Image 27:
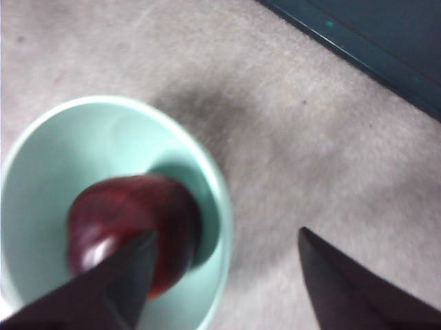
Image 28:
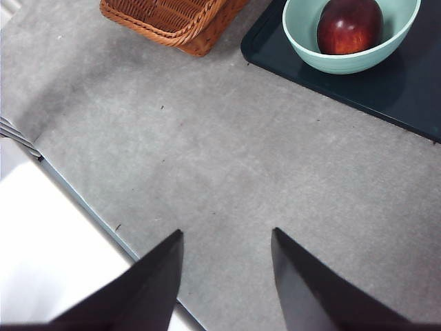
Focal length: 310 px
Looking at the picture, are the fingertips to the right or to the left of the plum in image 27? right
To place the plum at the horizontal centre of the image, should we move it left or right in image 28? left
